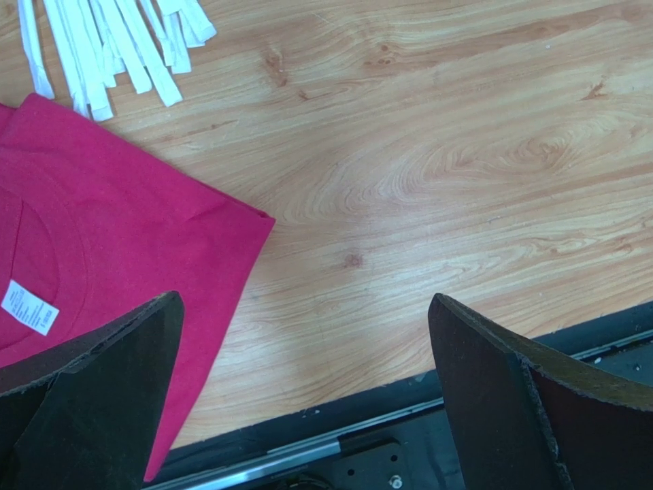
Looking at this photo, what's the depth of the folded red shirt at (71, 255)?
(A) 0.21 metres
(B) 0.32 metres
(C) 0.50 metres
(D) 0.13 metres
(B)
At what distance from the camera does point (473, 448) appear?
(A) 0.20 metres
(B) 0.11 metres
(B)
Tell which is farther away: point (154, 112) or point (604, 98).
(A) point (154, 112)
(B) point (604, 98)
(B)
Estimate how far the folded red shirt at (71, 255) lies from point (341, 111) in the physical scene.
(A) 0.03 metres
(B) 0.07 metres
(C) 0.13 metres
(D) 0.24 metres
(D)
Estimate depth: point (341, 111).
(A) 0.37 metres
(B) 0.26 metres
(A)
